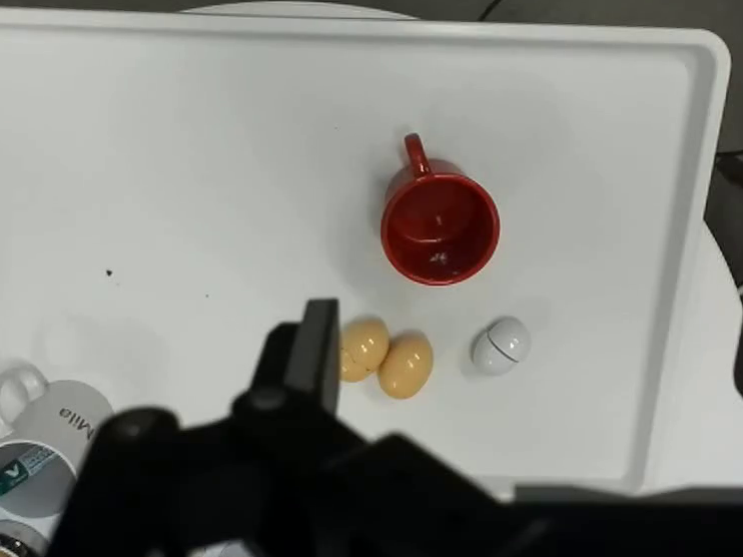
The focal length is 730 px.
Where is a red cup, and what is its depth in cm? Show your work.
Position in the image: (439, 229)
Opposite edges: (389, 188), (485, 265)
Size in the image = √((485 - 389)² + (265 - 188)²) = 123 px
Real size ≈ 9.8 cm
Distance from the camera = focal length · real size / size in the image = 730 · 9.8 / 123 = 58.2 cm
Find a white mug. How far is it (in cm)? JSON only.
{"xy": [56, 415], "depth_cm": 66.1}
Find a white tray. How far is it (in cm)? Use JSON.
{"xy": [162, 146], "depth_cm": 62.3}
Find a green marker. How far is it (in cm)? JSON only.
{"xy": [20, 470], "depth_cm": 65.3}
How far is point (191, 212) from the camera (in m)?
0.642
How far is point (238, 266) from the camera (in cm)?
65.8
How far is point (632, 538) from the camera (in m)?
0.090
